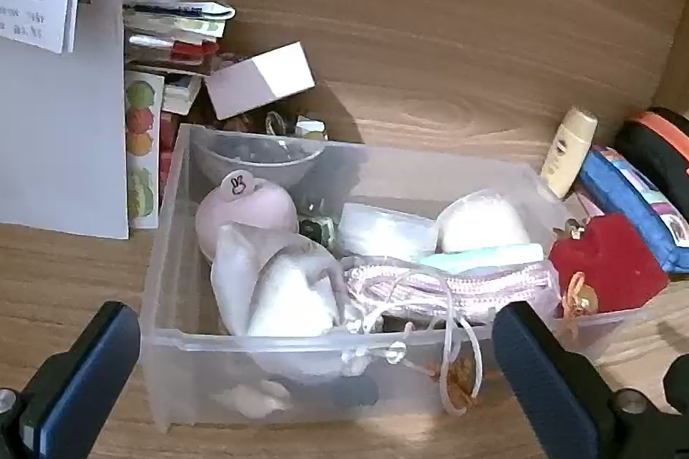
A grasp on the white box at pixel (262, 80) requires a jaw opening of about 0.03 meters.
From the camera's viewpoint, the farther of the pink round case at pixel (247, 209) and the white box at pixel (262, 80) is the white box.
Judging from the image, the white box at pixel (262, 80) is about 0.07 meters long.
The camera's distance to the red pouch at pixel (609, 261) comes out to 0.22 meters.
